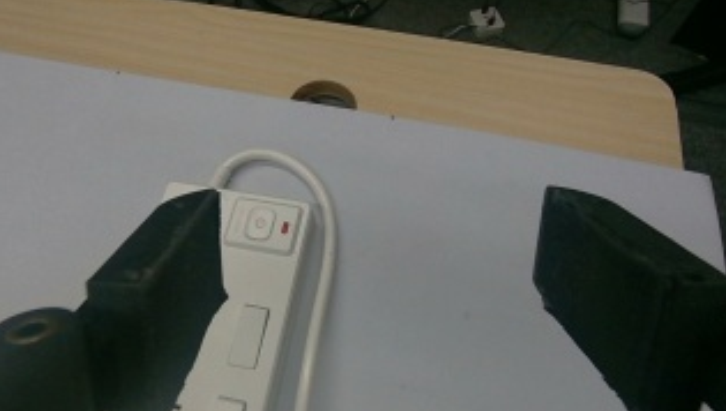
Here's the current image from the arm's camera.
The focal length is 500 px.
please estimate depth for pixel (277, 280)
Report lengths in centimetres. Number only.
25
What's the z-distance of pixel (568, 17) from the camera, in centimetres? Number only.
123
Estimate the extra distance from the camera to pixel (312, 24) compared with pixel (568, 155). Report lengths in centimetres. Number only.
8
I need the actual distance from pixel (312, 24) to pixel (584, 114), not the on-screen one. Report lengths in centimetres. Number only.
22
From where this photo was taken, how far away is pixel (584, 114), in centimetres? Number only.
36
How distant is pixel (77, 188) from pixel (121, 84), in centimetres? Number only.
8
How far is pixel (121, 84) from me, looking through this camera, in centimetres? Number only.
34
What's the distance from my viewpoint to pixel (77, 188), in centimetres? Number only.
30
